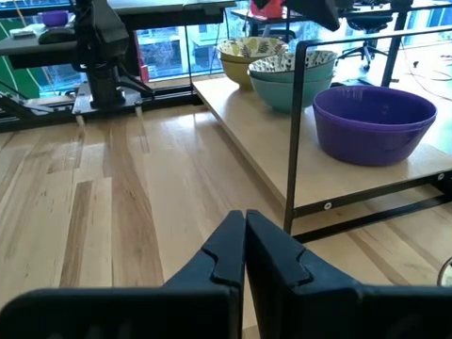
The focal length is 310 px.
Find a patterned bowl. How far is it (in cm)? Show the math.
Pixel: (242, 50)
Edges: (220, 52), (287, 47)
Size in pixels = sqrt((287 - 220)^2 + (52 - 47)^2) = 67 px
True size ≈ 11.3 cm
Depth = focal length * true size / size in pixels = 310 * 11.3 / 67 = 52.3 cm
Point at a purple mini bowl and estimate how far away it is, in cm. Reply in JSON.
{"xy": [378, 128], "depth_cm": 27.8}
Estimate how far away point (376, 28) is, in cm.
278.0
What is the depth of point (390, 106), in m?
0.351
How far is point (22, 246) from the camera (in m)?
0.306
